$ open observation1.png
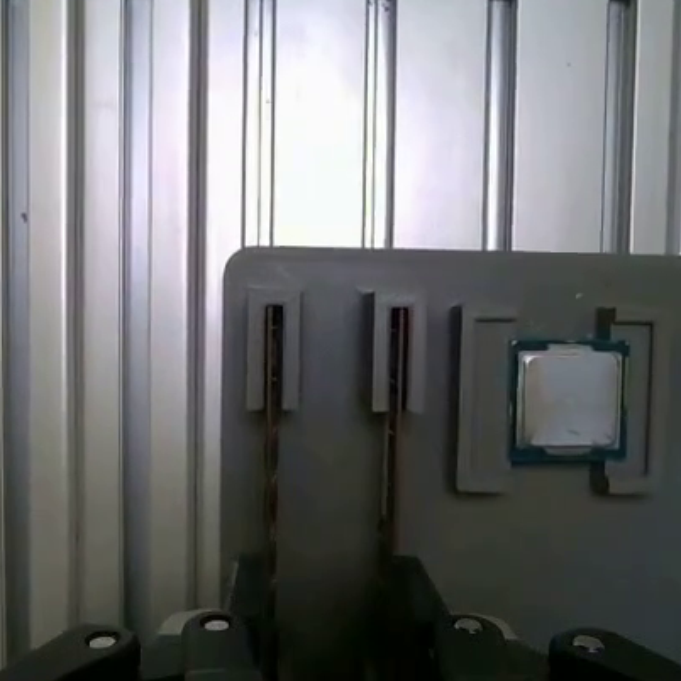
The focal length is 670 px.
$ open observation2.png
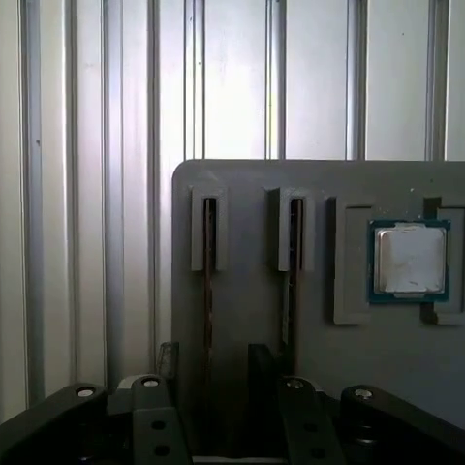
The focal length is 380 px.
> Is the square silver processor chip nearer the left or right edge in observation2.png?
right
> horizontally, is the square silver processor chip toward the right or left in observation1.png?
right
